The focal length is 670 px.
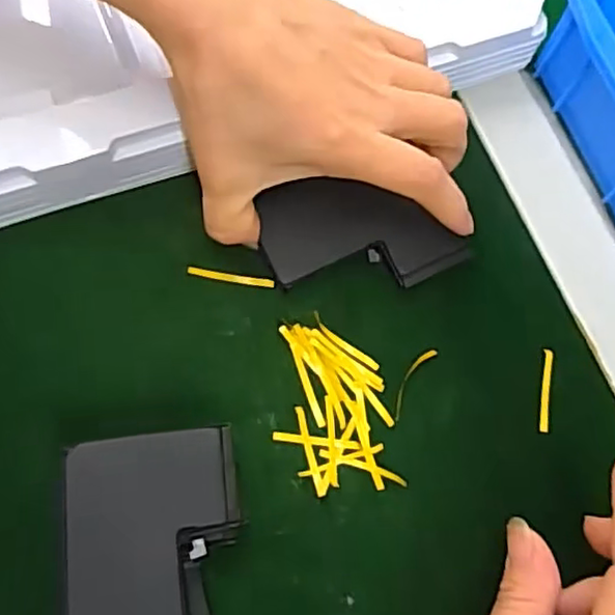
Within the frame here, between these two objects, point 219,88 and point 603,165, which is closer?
point 219,88

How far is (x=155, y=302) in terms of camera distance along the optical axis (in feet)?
0.996

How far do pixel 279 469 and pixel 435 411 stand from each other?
0.075 m

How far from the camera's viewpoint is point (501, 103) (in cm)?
36.2

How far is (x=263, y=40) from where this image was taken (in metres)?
0.247

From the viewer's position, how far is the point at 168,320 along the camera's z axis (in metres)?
0.301

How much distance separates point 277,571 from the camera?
0.274 m

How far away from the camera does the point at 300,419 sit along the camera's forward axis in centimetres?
29.5

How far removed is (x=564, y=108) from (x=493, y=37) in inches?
2.36

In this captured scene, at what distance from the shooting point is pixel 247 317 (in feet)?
1.001

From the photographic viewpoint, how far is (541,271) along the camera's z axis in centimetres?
33.0

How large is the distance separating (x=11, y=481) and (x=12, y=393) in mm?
36

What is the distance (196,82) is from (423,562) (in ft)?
0.697

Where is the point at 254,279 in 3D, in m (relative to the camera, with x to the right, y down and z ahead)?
(-0.025, -0.013, 0.313)

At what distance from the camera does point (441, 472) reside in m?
0.293

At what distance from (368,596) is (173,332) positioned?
0.138 m

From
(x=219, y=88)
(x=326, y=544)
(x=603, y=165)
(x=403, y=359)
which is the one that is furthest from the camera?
(x=603, y=165)

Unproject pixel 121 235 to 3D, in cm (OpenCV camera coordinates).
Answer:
(-8.7, -3.4, 31.3)

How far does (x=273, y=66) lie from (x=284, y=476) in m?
0.167

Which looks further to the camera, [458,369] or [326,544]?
[458,369]

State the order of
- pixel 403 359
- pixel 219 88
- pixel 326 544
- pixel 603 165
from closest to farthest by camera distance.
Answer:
pixel 219 88
pixel 326 544
pixel 403 359
pixel 603 165

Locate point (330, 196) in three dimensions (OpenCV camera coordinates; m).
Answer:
(0.011, -0.051, 0.306)

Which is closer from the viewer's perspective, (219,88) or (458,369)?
(219,88)
